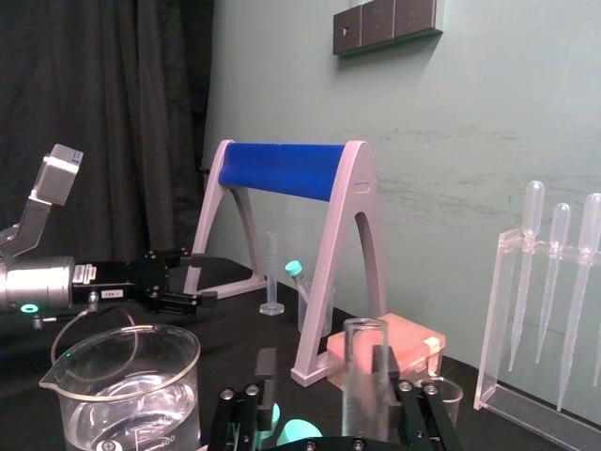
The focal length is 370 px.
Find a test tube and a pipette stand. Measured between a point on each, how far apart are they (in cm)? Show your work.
Test tube: at (269, 309), depth ≈ 60.9 cm
Pipette stand: at (514, 404), depth ≈ 38.8 cm
Offset in the image plane ≈ 28.4 cm
Depth offset = 60.9 − 38.8 = 22.1 cm
Distance = √(offset in the image plane² + depth offset²) = √(28.4² + 22.1²) = 36.0 cm
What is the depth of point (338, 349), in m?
0.410
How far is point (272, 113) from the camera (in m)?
1.110
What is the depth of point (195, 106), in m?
1.204
